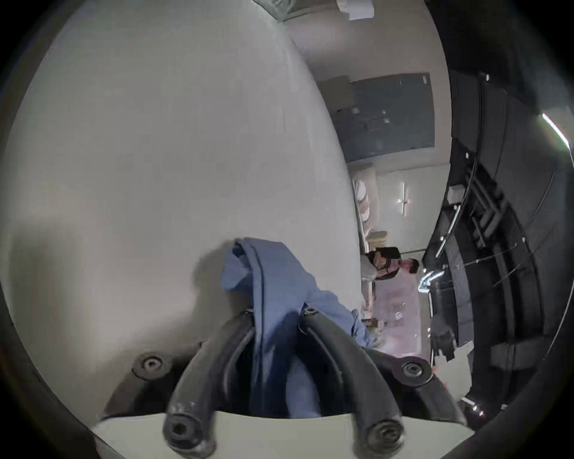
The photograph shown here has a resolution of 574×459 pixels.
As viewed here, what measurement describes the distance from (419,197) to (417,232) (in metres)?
1.53

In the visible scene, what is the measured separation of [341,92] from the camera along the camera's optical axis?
54.53 inches

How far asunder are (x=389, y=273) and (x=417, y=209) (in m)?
2.93

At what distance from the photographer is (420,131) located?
6.779ft

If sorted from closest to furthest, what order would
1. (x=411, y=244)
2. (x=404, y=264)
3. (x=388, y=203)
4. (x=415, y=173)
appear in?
(x=404, y=264), (x=415, y=173), (x=388, y=203), (x=411, y=244)

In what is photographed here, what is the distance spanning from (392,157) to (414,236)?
304.2cm

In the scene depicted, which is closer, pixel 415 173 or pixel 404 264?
pixel 404 264

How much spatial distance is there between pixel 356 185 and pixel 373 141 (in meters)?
0.88

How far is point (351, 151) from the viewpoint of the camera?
9.176 ft

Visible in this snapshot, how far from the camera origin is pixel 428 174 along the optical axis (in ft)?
8.78

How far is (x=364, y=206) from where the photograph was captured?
119.88 inches

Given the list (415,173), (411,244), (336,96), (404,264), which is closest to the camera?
(336,96)

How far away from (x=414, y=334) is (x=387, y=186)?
5.70 meters

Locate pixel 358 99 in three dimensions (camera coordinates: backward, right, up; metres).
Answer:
(-1.984, 1.108, 2.016)

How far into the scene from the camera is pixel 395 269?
67.35 inches

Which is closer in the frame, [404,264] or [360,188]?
[404,264]

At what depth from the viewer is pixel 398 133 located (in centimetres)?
225.8

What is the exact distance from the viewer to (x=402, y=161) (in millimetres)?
2658

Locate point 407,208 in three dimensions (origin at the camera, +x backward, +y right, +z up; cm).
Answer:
(-355.6, 300.4, 52.3)

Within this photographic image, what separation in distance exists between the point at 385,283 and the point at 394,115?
7.24 m

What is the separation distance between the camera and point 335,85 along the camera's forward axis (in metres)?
1.33

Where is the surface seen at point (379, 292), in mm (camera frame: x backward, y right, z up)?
(-7088, 4441, -3051)

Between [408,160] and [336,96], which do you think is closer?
[336,96]
